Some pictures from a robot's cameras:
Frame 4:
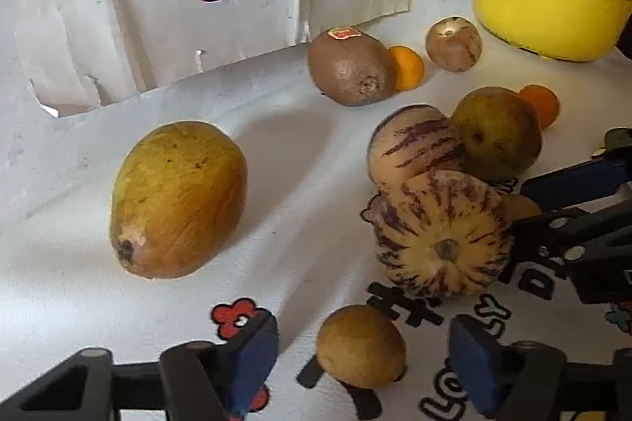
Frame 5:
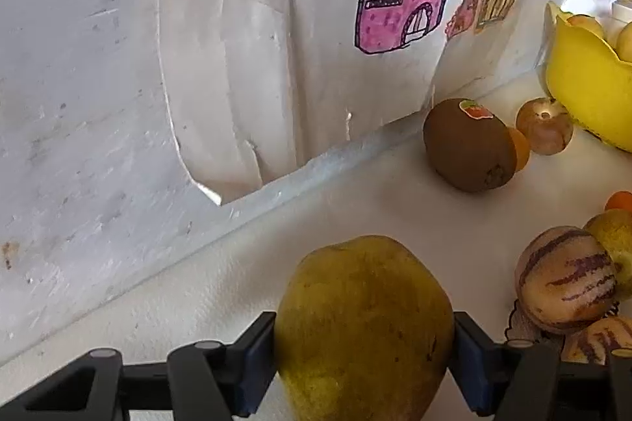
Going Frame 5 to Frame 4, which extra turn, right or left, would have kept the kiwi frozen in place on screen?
left
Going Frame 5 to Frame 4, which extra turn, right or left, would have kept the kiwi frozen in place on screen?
left
